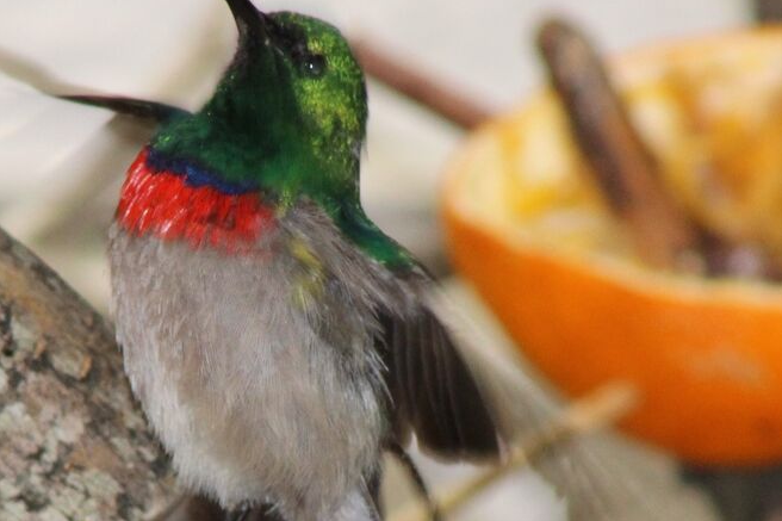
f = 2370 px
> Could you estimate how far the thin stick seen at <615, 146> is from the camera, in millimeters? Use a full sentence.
The thin stick seen at <615, 146> lies at roughly 349 millimeters from the camera.
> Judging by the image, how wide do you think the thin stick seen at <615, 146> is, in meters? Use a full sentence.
The estimated width of the thin stick seen at <615, 146> is 0.009 meters.
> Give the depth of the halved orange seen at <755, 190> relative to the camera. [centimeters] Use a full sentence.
Relative to the camera, the halved orange seen at <755, 190> sits at a depth of 39.8 centimeters.
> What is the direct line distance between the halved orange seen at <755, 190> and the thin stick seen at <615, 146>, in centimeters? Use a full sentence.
Measured in 3D, the distance from the halved orange seen at <755, 190> to the thin stick seen at <615, 146> is 5.5 centimeters.
